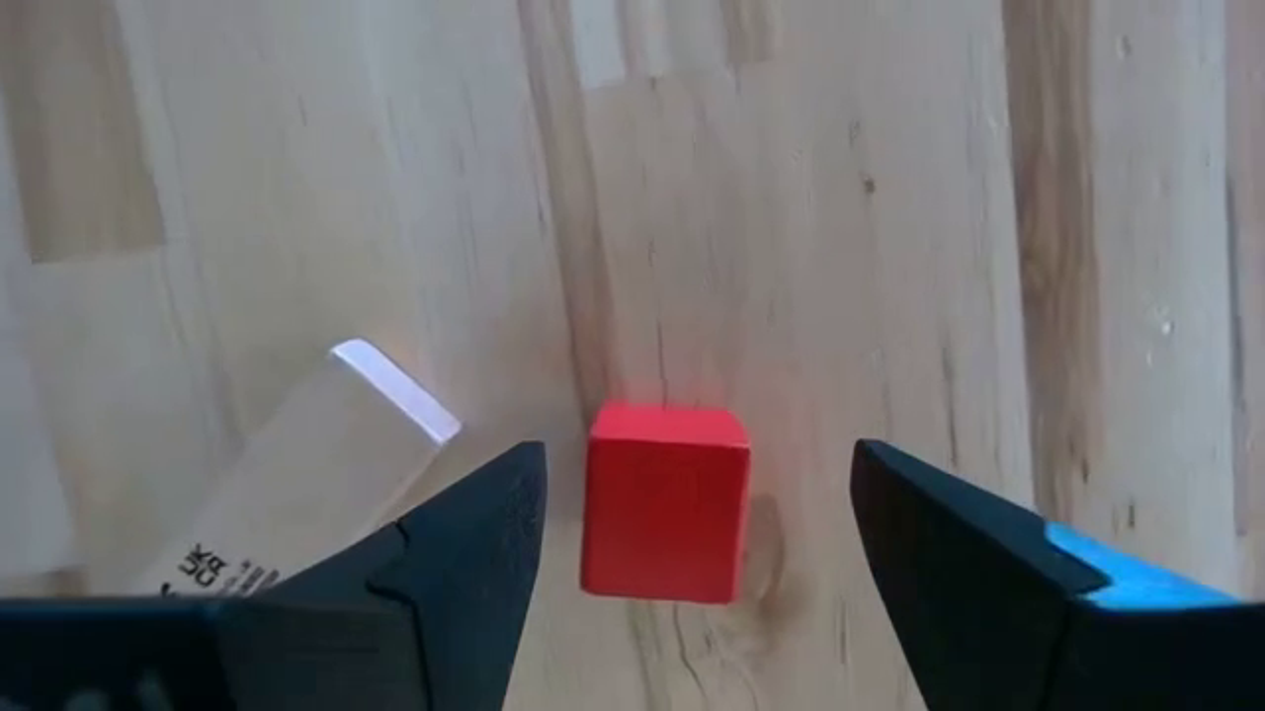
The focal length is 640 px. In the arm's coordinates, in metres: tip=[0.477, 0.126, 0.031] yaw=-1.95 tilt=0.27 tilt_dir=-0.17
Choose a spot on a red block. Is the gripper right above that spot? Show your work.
Red block: pixel (669, 455)
Where the gripper would land: (705, 458)
Gap right in the image ~ -0.007 m
Gap up in the image ~ 0.001 m
Image right, in the arm's axes = (cos(yaw), sin(yaw)) = (cos(-1.95), sin(-1.95)) = (-0.370, -0.929)
Image up, in the arm's axes = (-sin(yaw), cos(yaw)) = (0.929, -0.370)
Move = gap right * image right + gap up * image up = -0.007 * (-0.370, -0.929) + 0.001 * (0.929, -0.370) = (0.004, 0.006) m
Target = tip + move = (0.477, 0.126) + (0.004, 0.006) = (0.481, 0.132) m
Length of the move = sqrt(0.004**2 + 0.006**2) = 0.007 m
Lined up (within 0.02 m)? 0.007 < 0.02, so yes
